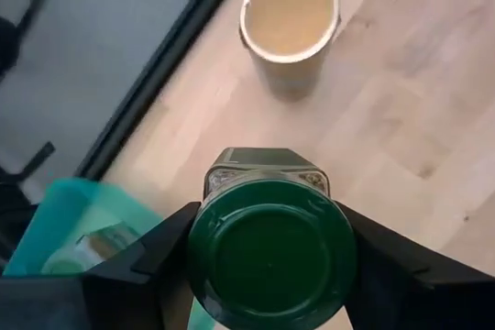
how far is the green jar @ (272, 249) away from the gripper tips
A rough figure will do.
0.03 meters

